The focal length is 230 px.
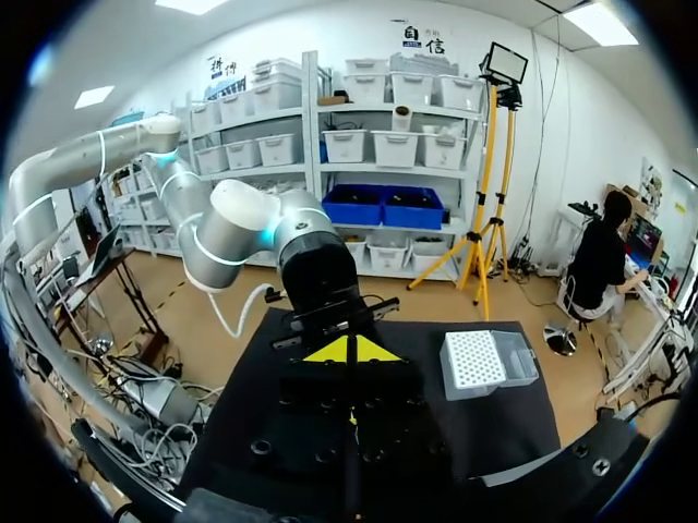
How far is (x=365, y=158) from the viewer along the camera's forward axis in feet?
5.192

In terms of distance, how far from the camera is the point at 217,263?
0.285 m

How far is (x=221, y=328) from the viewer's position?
4.735 feet

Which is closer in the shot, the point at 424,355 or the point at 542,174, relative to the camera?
the point at 424,355

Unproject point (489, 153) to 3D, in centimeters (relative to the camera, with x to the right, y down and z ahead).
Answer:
(83.1, -62.5, 113.7)

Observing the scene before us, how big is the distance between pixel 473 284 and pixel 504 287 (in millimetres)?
340

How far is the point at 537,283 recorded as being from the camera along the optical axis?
5.820 ft

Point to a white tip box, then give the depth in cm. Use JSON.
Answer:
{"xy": [477, 361], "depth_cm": 34.8}

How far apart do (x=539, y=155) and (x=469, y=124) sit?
0.869m

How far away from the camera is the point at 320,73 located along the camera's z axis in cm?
135.6

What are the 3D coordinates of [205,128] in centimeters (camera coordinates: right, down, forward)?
(-126.5, -108.3, 144.1)

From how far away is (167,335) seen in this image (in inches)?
51.38

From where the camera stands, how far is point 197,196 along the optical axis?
0.332m

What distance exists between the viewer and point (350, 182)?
6.722 feet

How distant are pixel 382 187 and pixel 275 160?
945 millimetres

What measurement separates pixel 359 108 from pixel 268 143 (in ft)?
2.270

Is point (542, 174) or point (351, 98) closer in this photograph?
point (351, 98)

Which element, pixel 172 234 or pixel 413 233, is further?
pixel 172 234
